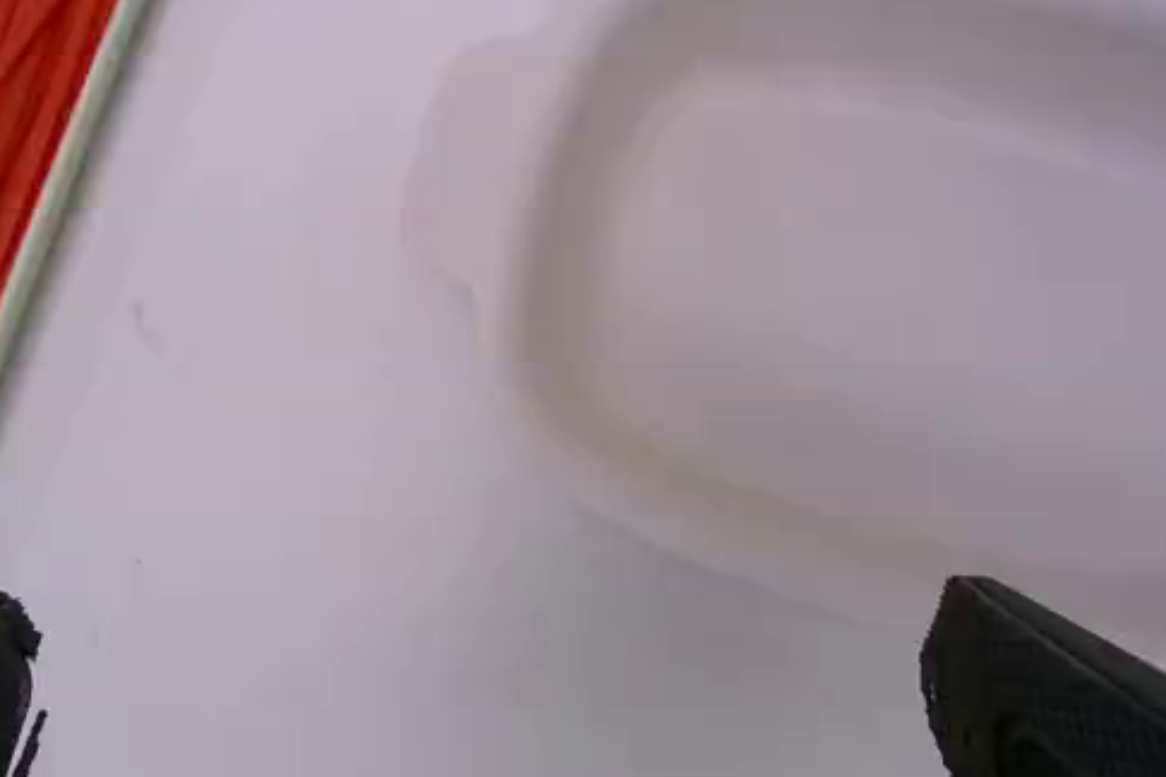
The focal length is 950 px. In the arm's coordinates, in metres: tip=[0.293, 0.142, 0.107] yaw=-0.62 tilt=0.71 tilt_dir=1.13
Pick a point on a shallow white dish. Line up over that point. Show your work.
Shallow white dish: pixel (857, 262)
Where the gripper would land: (572, 575)
Gap right in the image ~ 0.074 m
Gap up in the image ~ 0.075 m
Image right, in the arm's axes = (cos(yaw), sin(yaw)) = (cos(-0.62), sin(-0.62)) = (0.814, -0.581)
Image up, in the arm's axes = (-sin(yaw), cos(yaw)) = (0.581, 0.814)
Move = gap right * image right + gap up * image up = 0.074 * (0.814, -0.581) + 0.075 * (0.581, 0.814) = (0.104, 0.018) m
Goal = tip + move = (0.293, 0.142) + (0.104, 0.018) = (0.397, 0.160) m
Distance to move = sqrt(0.104**2 + 0.018**2) = 0.106 m
Lined up to begin with (within 0.02 m)? 0.106 >= 0.02, so no
